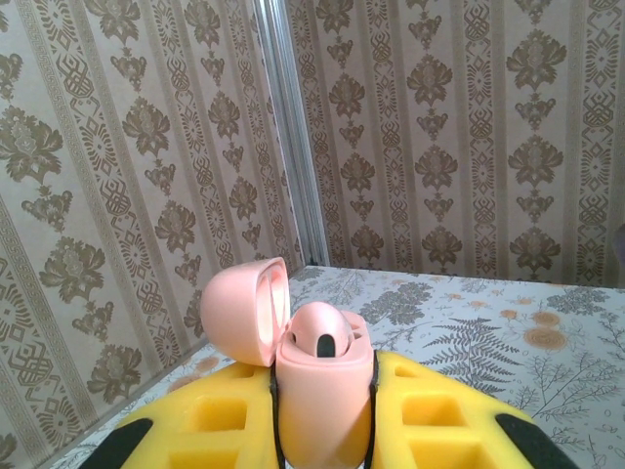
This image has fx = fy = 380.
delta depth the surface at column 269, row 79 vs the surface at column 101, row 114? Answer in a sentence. Behind the surface at column 101, row 114, at a greater camera distance, sits the surface at column 269, row 79, by 247 millimetres.
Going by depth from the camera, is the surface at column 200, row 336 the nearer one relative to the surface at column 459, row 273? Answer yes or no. Yes.
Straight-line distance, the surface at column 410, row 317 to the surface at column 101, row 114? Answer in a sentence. In the real scene, the surface at column 410, row 317 and the surface at column 101, row 114 are separated by 452 millimetres, point to point.
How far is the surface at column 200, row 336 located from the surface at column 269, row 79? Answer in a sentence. Taking depth into account, the surface at column 200, row 336 and the surface at column 269, row 79 are 455 millimetres apart.
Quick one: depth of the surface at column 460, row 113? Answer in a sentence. The range from the camera to the surface at column 460, row 113 is 569 millimetres.
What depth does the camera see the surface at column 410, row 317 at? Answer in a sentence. The z-distance from the camera to the surface at column 410, row 317 is 502 millimetres.
